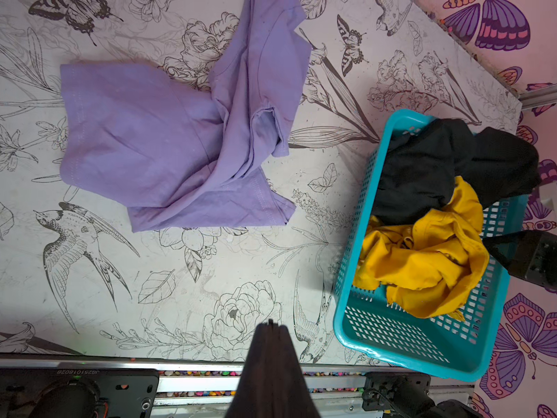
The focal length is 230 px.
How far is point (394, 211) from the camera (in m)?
0.394
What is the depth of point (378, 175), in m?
0.350
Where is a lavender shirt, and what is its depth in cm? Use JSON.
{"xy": [169, 147], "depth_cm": 29.7}
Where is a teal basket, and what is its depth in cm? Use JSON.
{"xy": [445, 347], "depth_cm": 41.3}
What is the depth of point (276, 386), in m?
0.065
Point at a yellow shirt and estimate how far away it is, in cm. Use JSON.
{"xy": [428, 257], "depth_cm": 35.6}
